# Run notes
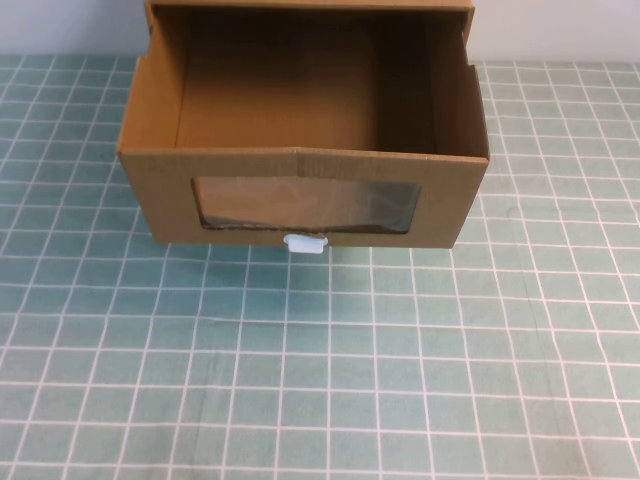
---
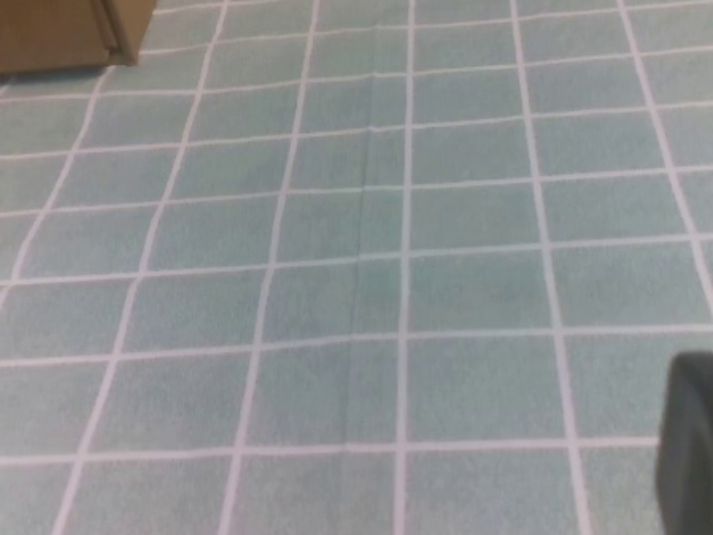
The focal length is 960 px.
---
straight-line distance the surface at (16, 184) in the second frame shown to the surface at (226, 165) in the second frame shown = 0.085 m
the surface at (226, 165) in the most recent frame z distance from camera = 0.377 m
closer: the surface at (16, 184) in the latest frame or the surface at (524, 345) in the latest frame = the surface at (524, 345) in the latest frame
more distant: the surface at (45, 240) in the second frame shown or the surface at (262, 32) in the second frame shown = the surface at (262, 32) in the second frame shown
